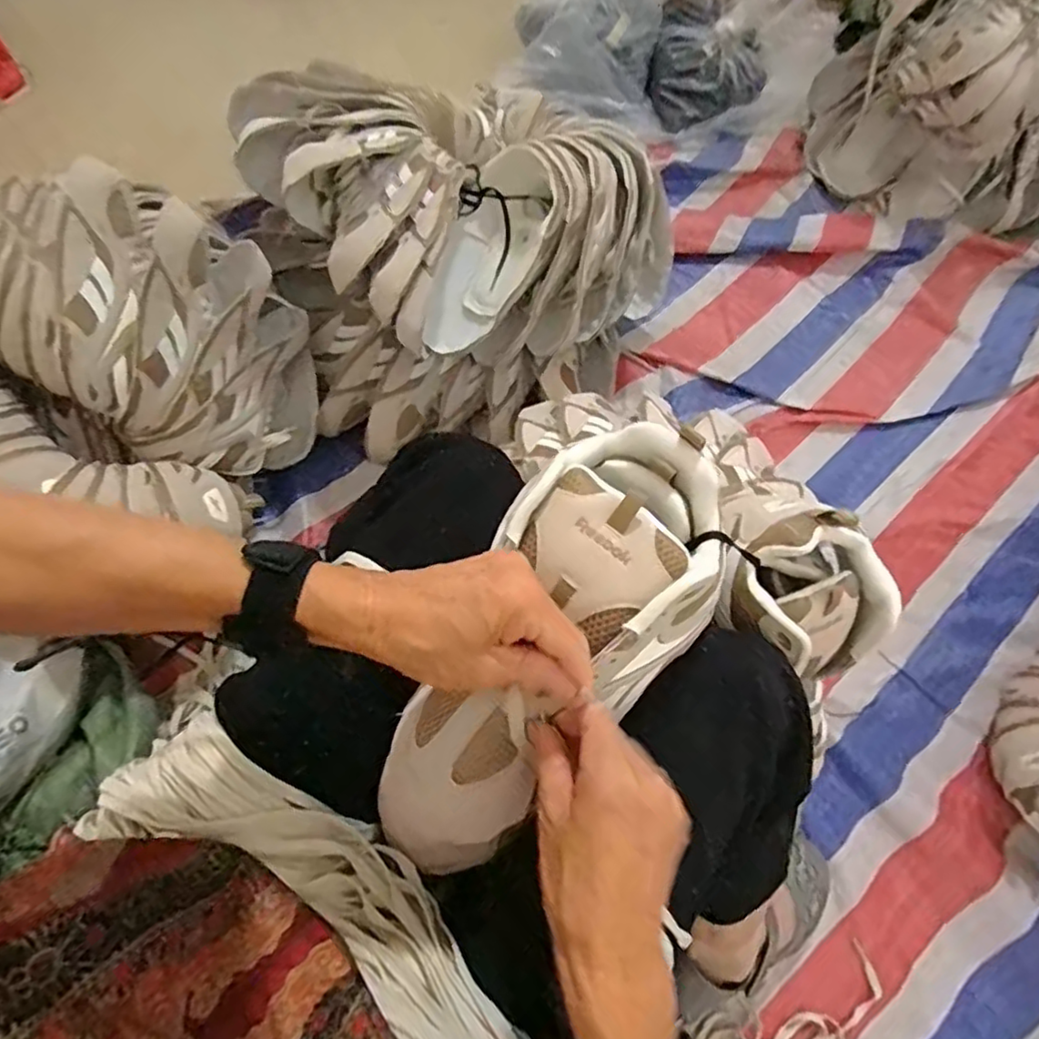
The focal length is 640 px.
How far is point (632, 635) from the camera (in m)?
0.327
